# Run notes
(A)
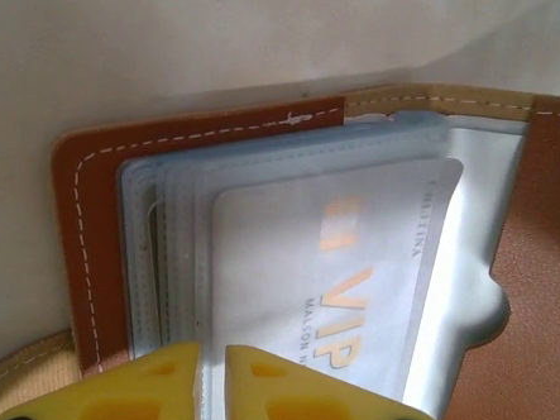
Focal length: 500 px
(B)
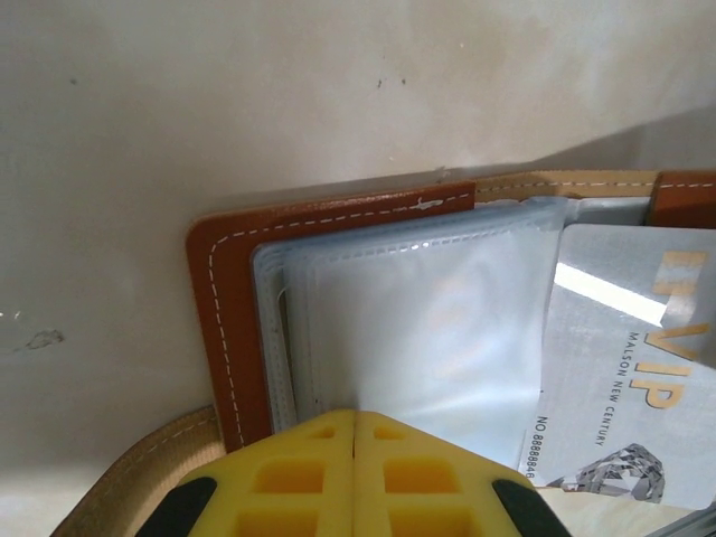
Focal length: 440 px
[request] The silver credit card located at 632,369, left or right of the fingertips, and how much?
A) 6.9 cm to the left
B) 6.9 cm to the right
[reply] B)
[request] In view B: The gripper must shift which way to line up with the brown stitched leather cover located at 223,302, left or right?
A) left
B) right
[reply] A)
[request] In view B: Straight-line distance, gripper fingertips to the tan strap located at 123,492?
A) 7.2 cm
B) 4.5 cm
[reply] B)
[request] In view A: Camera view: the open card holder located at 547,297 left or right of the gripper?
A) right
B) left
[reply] A)
